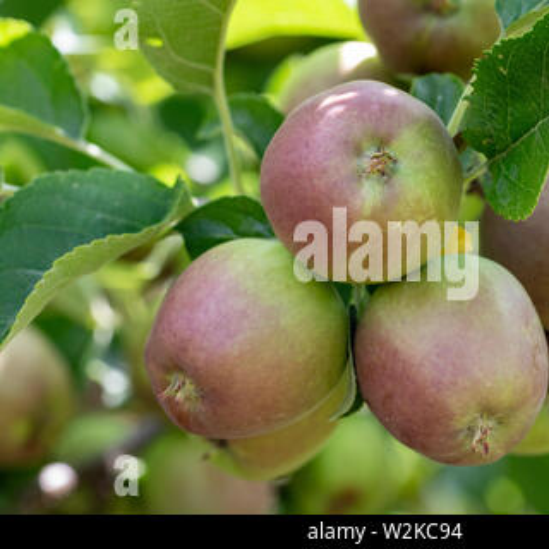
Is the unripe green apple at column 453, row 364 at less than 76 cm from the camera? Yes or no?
Yes
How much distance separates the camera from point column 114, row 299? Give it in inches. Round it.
About 25 in.
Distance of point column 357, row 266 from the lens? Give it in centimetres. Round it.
It's about 39 cm away.
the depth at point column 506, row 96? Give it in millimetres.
It's 401 mm away.
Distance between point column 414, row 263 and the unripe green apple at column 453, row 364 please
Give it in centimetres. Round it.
Roughly 3 cm in a straight line.
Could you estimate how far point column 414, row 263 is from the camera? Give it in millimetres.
I'd say 395 mm.
